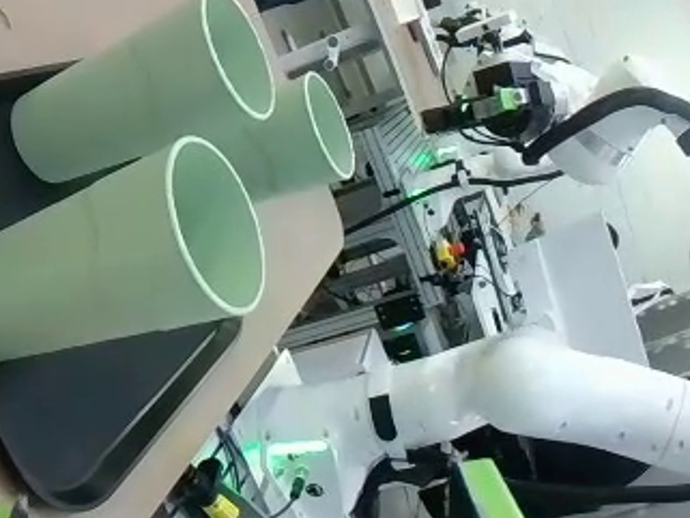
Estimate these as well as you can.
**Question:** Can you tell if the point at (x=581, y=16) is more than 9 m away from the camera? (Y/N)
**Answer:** N.

